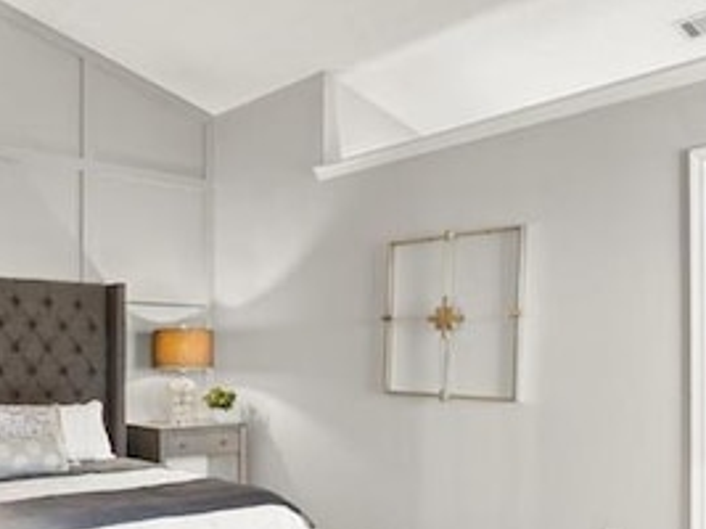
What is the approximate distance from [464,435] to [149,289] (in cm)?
235

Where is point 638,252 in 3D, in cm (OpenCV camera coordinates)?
(122, -4, 379)

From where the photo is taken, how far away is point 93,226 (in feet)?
17.2

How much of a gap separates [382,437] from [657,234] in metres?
1.89

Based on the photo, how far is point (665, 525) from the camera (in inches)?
141

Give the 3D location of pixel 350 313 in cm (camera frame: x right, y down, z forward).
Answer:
(-3, 30, 503)

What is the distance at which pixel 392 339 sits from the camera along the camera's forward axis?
15.6 ft

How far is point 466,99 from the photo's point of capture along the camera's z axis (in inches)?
206

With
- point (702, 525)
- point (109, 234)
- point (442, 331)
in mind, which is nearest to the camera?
point (702, 525)

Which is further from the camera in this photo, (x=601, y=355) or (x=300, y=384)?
(x=300, y=384)

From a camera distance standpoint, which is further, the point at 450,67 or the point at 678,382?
the point at 450,67

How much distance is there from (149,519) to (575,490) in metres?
1.95

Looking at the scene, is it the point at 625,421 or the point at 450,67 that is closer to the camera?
the point at 625,421

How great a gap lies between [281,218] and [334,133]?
640 millimetres

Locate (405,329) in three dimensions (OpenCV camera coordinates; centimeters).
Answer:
(28, 37, 472)

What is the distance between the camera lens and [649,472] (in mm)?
3655

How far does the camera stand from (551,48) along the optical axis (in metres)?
4.55

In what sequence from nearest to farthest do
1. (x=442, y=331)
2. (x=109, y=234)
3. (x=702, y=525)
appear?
(x=702, y=525) < (x=442, y=331) < (x=109, y=234)

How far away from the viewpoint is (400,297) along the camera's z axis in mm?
4754

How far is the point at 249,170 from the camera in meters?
5.72

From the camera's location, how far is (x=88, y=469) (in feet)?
13.4

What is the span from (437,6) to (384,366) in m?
1.91

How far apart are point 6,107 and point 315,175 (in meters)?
1.90
